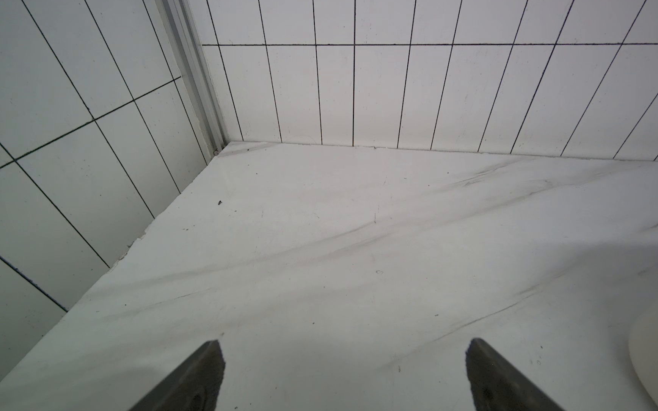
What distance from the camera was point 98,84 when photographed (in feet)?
0.93

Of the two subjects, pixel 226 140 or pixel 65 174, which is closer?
pixel 65 174

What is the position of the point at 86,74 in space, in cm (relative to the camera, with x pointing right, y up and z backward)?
(-25.2, 12.8, -27.1)

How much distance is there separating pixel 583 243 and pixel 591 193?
0.328 feet

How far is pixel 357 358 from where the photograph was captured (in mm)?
180

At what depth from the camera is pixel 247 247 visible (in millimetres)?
260

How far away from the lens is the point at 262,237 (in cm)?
26.9

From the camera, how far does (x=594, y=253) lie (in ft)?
0.78

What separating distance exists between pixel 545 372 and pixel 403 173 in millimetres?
234

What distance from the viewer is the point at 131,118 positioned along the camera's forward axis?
1.059 feet

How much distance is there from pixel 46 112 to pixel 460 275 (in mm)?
402

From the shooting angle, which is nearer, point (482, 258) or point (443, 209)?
point (482, 258)

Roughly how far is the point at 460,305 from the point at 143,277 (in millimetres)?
279

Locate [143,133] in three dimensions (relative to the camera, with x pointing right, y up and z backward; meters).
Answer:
(-0.242, 0.088, -0.338)

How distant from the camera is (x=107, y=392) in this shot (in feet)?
0.56

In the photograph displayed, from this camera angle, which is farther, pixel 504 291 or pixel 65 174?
pixel 65 174

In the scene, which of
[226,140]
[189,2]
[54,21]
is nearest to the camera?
[54,21]

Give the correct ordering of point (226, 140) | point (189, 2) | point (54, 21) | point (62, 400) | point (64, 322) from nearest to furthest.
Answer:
point (62, 400)
point (64, 322)
point (54, 21)
point (189, 2)
point (226, 140)

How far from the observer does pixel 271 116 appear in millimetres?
441

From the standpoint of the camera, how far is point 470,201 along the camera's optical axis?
29.9cm

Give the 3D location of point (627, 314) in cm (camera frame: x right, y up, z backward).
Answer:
(23.3, -8.0, -19.4)

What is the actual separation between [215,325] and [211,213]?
136 mm

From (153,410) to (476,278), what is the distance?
0.771ft
